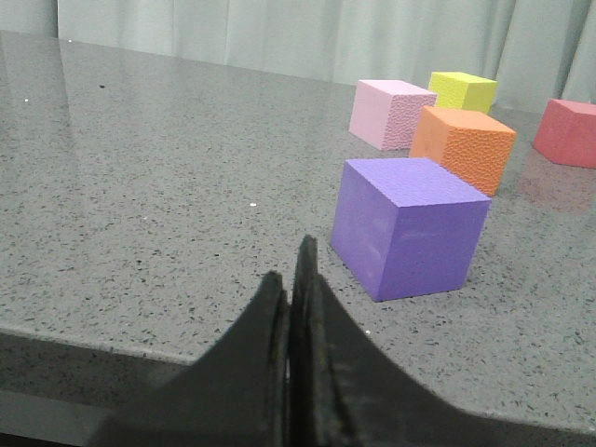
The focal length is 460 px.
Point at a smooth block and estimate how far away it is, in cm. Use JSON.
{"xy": [411, 219], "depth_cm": 23.1}
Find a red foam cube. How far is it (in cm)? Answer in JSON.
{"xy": [565, 137], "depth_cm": 50.4}
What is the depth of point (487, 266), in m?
0.297
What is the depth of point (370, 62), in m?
0.750
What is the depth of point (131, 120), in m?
0.464
